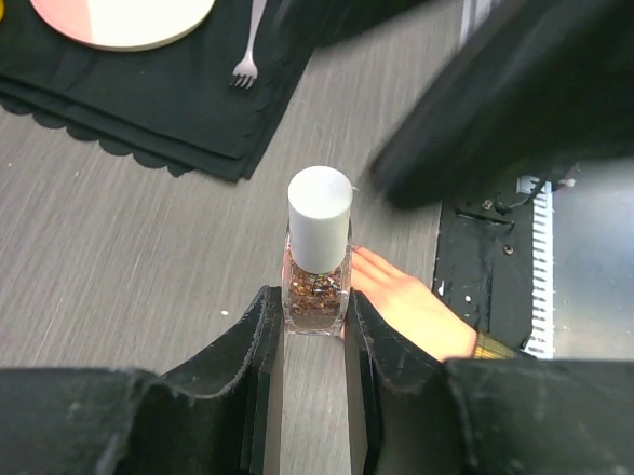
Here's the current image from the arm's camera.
The distance from the polish bottle at pixel x=318, y=294 to the spot at pixel x=58, y=245 is 36.2cm.
The depth of the spot at pixel x=285, y=191 is 44.2cm.
The camera is separated from the spot at pixel x=145, y=50 by 48.0cm.
In this image, the depth of the polish bottle at pixel x=318, y=294 is roughly 12.1cm.
The real-world distance between the spot at pixel x=98, y=329 and the spot at pixel x=624, y=374 is approximately 40.5cm.
Of the spot at pixel x=58, y=245 and the spot at pixel x=624, y=374, the one in front from the camera's view is the spot at pixel x=624, y=374.
The estimated depth of the spot at pixel x=85, y=159 from the camera is 43.0cm.
The distance from the camera to the spot at pixel x=98, y=329 is 36.9cm.
